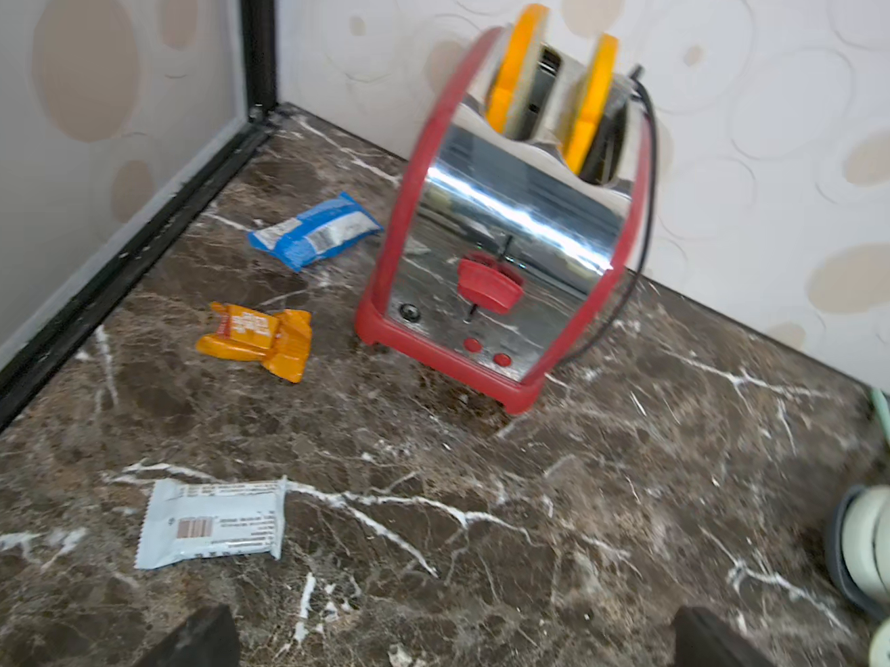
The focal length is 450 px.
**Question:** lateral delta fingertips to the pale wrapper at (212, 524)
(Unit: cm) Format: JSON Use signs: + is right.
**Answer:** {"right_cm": -15.7}

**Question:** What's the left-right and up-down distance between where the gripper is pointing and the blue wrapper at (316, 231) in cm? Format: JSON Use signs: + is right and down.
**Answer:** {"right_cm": -13.0, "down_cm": -0.2}

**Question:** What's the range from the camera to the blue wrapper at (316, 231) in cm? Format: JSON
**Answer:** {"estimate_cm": 43.8}

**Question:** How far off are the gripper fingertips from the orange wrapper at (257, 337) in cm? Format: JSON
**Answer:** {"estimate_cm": 32.3}

